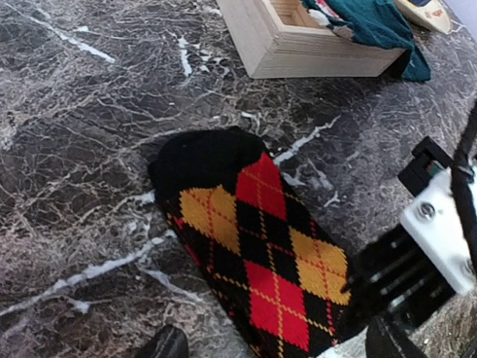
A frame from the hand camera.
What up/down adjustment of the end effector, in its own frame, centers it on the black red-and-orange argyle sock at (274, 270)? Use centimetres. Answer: down by 4.4
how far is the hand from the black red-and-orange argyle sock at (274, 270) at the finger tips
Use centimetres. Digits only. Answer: 9.0
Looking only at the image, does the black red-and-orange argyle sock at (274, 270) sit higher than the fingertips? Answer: yes
